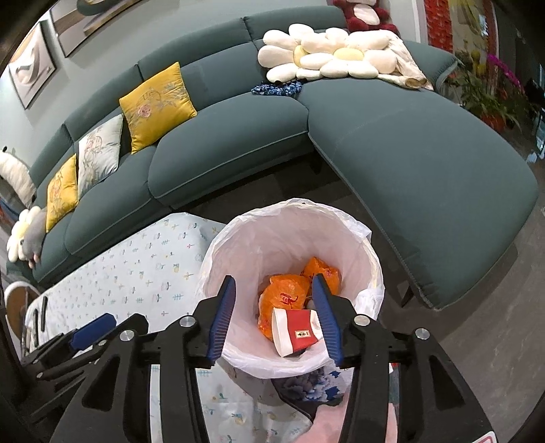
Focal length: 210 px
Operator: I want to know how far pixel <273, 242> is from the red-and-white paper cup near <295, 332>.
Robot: 17.1 centimeters
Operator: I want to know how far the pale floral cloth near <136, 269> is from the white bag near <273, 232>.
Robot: 30.6 centimeters
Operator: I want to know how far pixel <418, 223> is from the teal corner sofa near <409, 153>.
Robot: 19.9 centimeters
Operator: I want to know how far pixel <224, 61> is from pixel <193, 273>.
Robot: 121.8 centimeters
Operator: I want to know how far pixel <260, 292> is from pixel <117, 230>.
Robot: 79.9 centimeters
